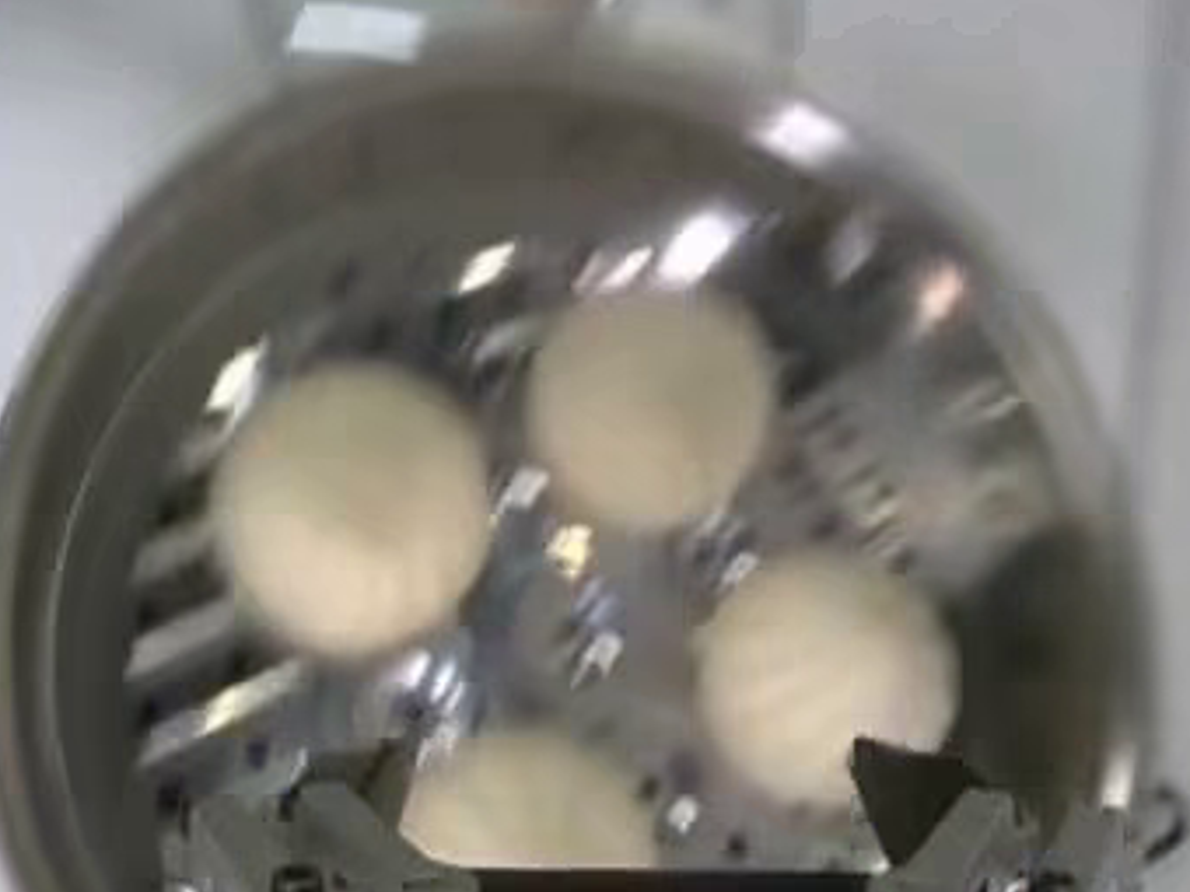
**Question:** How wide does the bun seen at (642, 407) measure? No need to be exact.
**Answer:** 0.07 m.

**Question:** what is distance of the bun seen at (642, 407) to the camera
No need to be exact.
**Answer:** 0.33 m.

